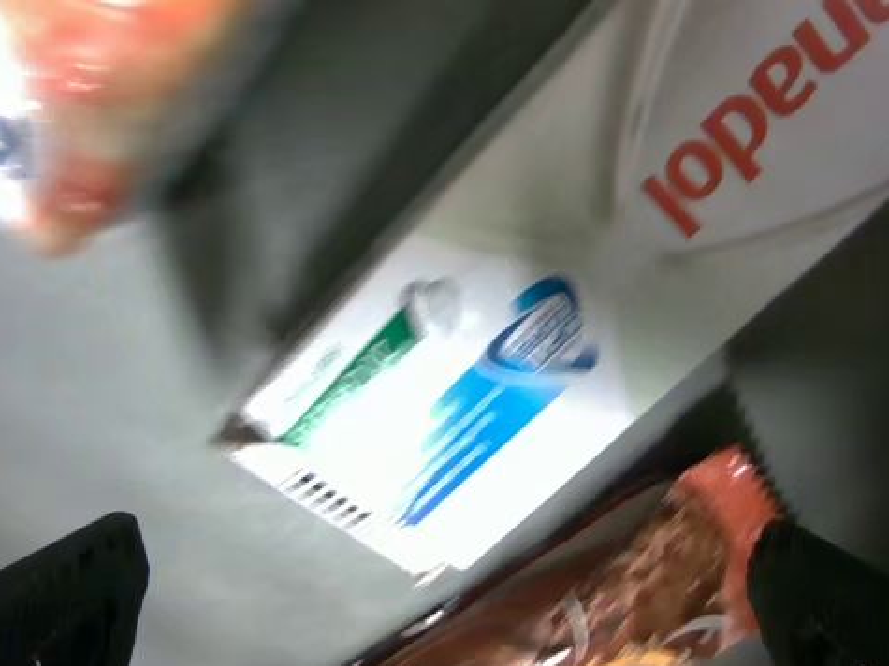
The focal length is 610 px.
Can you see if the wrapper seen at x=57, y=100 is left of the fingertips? yes
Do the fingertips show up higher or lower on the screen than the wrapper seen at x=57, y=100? The fingertips are lower in the photo.
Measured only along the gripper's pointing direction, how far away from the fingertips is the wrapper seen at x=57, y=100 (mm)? 8 millimetres ahead.
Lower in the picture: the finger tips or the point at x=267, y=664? In the picture, the point at x=267, y=664 appears lower than the finger tips.
